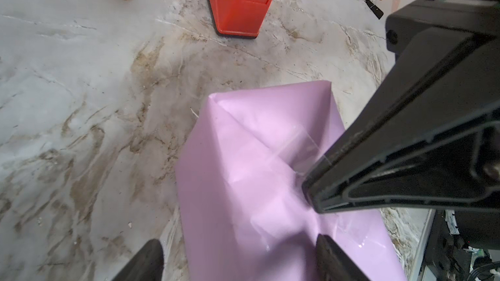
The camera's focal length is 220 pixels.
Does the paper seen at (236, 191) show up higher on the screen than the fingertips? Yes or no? yes
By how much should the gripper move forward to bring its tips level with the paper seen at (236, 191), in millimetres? 7
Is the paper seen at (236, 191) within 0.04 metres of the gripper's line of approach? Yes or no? yes
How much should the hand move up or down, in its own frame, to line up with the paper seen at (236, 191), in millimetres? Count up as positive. 26
